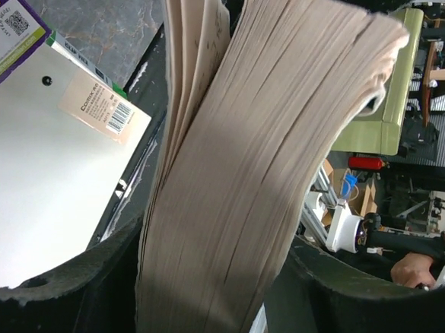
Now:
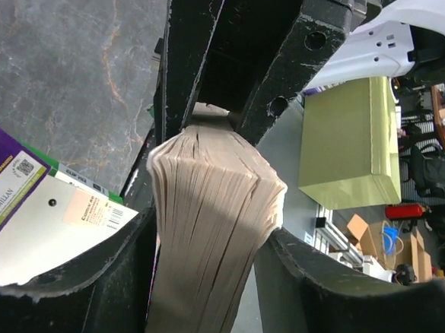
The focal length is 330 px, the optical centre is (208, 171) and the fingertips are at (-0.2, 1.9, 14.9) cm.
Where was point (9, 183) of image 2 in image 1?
out of view
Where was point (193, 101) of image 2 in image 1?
out of view
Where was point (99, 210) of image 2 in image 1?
[102, 102]
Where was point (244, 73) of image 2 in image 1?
out of view
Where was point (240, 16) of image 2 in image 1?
out of view
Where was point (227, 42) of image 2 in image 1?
out of view
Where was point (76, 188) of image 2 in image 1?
[78, 68]
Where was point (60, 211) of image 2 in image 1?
[56, 94]
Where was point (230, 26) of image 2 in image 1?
out of view
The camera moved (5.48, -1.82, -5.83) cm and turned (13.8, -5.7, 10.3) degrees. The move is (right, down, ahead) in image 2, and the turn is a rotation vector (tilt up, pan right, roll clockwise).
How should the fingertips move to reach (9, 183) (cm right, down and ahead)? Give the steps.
Same point in image 1: out of view, so can't triangulate
Estimated depth ≈ 30.2 cm
Right of the camera ≈ -18.4 cm
Down from the camera ≈ 1.1 cm
From the fingertips = (right, down, depth) - fingertips = (-18.4, 1.1, 30.2) - (-0.2, 1.9, 14.9) = (-18.2, -0.8, 15.3) cm
Between the fingers? no
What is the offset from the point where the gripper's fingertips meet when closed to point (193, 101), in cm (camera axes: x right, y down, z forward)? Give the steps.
Same point in image 1: out of view, so can't triangulate
Estimated depth ≈ 15.2 cm
Right of the camera = (x - centre x) · depth / focal length = (193 - 208) · 15.2 / 330 = -0.7 cm
Down from the camera = (y - centre y) · depth / focal length = (101 - 171) · 15.2 / 330 = -3.2 cm
From the fingertips = (right, down, depth) - fingertips = (-0.7, -3.2, 15.2) - (-0.2, 1.9, 14.9) = (-0.5, -5.1, 0.3) cm
Between the fingers? no
